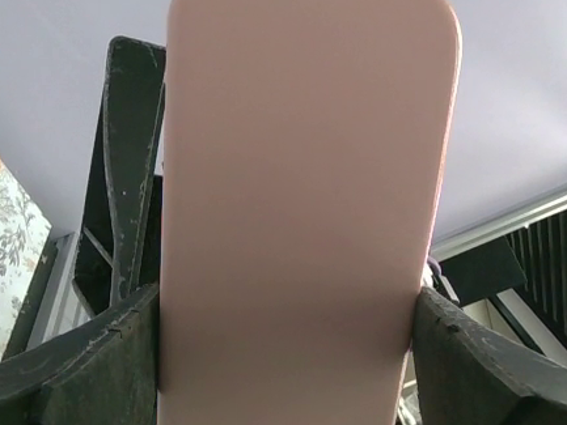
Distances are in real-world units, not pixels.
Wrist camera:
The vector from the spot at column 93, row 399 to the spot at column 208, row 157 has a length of 0.06 m.
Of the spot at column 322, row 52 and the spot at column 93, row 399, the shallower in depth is the spot at column 93, row 399.
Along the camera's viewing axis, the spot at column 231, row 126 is 0.12 m out.
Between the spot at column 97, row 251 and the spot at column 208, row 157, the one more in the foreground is the spot at column 208, row 157.
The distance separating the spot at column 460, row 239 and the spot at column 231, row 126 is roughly 0.83 m.
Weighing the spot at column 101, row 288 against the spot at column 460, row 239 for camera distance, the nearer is the spot at column 101, row 288.
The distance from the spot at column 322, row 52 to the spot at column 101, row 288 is 0.13 m.
